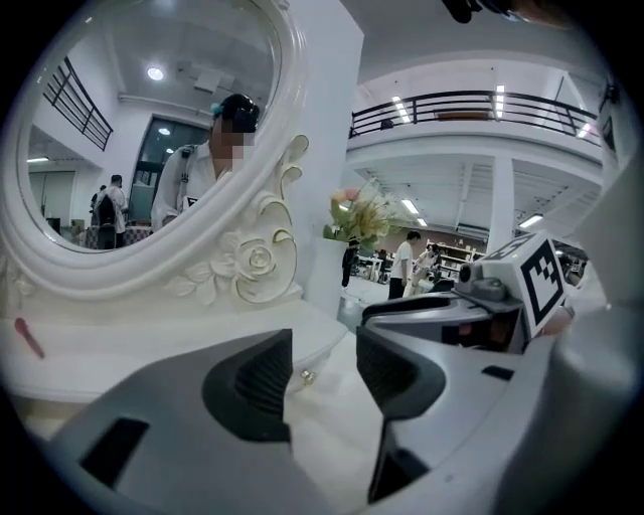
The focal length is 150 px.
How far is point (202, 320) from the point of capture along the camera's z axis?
0.621 ft

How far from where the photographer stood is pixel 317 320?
27.2 cm

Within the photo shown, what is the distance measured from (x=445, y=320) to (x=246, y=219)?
0.26 metres

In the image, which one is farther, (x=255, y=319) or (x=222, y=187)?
(x=255, y=319)

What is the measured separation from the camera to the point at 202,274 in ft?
0.60

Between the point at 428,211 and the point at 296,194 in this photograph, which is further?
the point at 428,211

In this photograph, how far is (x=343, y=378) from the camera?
23.7cm

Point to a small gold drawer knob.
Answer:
(307,377)

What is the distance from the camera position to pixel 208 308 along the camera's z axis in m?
0.20

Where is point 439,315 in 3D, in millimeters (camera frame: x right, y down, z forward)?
(86, 42, 92)

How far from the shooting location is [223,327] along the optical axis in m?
0.19

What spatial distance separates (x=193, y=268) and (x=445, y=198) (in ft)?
15.56

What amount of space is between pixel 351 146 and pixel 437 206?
10.495 ft

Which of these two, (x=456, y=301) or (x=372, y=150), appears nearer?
(x=456, y=301)

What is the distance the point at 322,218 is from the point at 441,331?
1.121ft

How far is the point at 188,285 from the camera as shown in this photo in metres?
0.17

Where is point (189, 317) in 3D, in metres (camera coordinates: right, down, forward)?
(-0.198, 0.089, 0.176)

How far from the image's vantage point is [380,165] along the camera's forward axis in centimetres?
227.4
